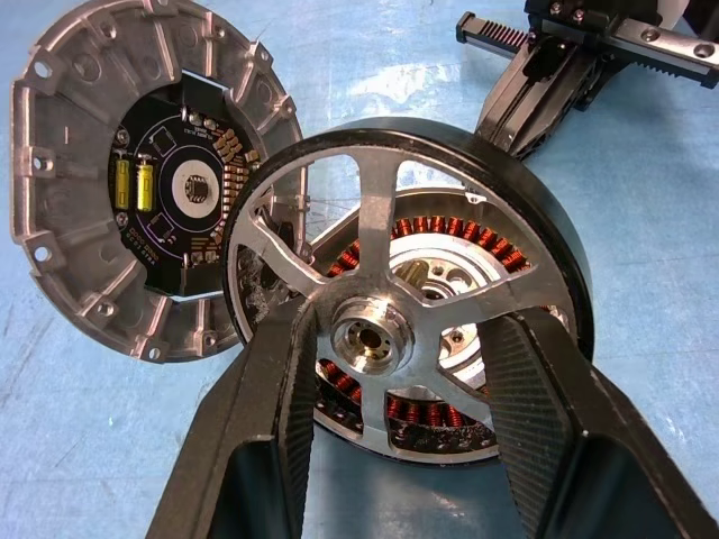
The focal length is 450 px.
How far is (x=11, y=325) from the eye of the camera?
8.16 inches

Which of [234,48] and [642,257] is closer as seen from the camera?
[234,48]

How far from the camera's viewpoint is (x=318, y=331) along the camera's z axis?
0.111 meters

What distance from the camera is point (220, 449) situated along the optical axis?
0.061 metres

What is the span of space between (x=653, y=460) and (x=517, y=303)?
1.41 inches

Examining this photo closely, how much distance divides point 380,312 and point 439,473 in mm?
76

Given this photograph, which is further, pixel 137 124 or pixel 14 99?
pixel 137 124

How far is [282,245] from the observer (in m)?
0.123

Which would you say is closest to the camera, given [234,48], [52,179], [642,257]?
[52,179]

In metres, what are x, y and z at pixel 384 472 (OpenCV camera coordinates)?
(0.008, 0.065, 0.145)

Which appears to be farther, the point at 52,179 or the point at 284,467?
the point at 52,179

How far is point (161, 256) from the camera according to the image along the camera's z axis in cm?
11.2

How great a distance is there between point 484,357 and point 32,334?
0.682 feet

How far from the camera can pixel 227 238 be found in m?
0.121

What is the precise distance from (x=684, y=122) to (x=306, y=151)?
0.194 meters

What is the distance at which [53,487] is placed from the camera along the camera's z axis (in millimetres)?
163

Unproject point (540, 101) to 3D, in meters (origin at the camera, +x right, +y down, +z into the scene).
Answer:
(0.077, -0.075, 0.190)

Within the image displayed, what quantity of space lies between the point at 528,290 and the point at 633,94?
0.614 ft

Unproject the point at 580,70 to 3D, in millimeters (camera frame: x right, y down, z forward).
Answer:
(94, -89, 189)

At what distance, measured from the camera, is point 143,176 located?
10.7cm

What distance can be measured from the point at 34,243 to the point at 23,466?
13.7 cm

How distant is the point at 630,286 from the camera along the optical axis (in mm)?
166

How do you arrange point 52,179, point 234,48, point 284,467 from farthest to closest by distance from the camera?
point 234,48, point 52,179, point 284,467
